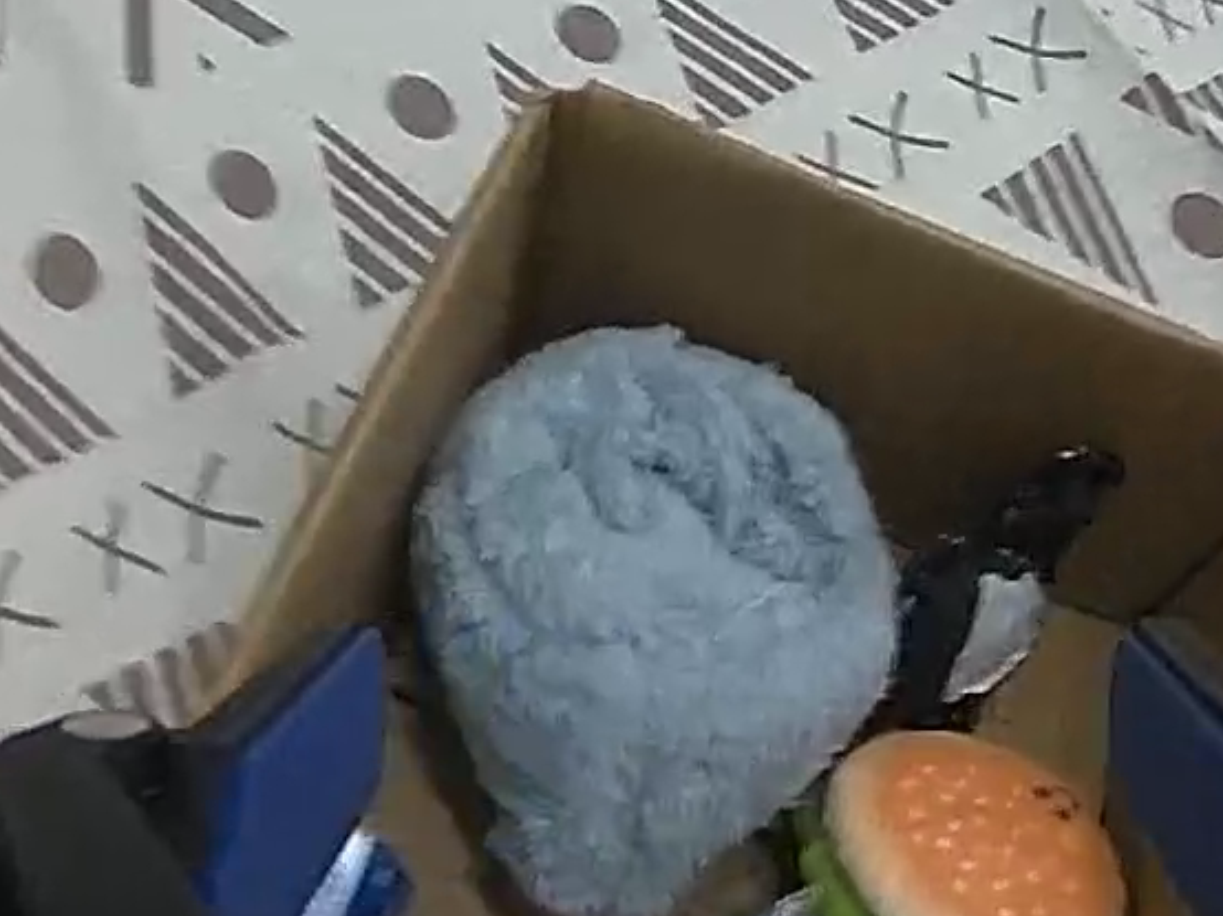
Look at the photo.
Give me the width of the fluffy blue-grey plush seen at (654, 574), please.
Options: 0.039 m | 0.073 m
0.073 m
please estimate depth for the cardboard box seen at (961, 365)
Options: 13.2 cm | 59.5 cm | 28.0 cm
28.0 cm
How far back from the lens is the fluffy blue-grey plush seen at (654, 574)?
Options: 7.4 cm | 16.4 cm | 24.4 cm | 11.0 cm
24.4 cm
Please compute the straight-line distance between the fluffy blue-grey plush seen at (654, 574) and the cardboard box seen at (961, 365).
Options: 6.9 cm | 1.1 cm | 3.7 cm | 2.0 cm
6.9 cm
